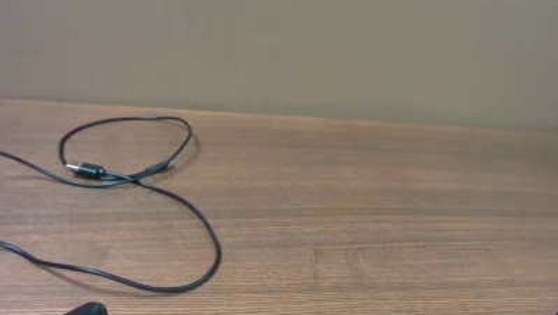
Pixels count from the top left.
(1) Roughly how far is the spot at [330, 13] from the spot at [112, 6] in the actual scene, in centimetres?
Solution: About 26.2 centimetres
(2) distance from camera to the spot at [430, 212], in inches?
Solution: About 17.6 inches
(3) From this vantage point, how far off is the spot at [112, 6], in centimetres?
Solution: About 56.6 centimetres
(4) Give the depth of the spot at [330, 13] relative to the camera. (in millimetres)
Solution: About 584 millimetres
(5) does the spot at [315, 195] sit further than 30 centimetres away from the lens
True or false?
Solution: True
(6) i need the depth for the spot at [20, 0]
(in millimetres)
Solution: About 558 millimetres
